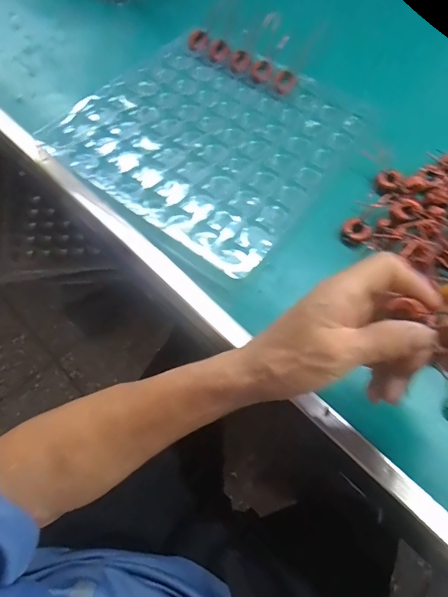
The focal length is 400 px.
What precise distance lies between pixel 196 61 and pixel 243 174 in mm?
203

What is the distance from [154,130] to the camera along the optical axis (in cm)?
45.2

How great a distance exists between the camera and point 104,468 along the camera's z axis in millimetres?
294

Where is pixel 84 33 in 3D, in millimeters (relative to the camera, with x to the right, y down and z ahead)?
(-207, -394, 589)

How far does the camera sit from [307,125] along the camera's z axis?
46.4cm

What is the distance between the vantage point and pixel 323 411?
0.32 metres

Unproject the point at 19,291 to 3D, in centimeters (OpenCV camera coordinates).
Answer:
(-57.5, -1.9, 111.8)

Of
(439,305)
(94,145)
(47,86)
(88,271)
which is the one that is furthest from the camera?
(88,271)

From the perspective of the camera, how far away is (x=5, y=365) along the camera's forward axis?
1060mm

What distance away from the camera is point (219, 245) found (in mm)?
378

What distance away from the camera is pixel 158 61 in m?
0.51

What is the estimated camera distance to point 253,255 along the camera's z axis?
0.37 m

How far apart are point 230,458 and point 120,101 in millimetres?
815

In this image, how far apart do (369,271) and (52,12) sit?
25.68 inches

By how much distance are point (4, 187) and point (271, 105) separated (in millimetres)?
812

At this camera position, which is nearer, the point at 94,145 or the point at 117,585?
the point at 117,585

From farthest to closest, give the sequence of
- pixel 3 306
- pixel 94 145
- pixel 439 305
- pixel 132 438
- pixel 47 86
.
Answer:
pixel 3 306, pixel 47 86, pixel 94 145, pixel 132 438, pixel 439 305

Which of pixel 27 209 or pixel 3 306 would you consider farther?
pixel 3 306

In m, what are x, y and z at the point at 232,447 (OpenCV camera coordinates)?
(0.020, 0.367, 0.977)

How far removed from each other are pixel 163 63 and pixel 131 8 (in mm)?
173

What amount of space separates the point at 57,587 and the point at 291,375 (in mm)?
263

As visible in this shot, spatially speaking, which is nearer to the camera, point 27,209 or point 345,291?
point 345,291

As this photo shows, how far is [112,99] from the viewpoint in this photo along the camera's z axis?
467 mm
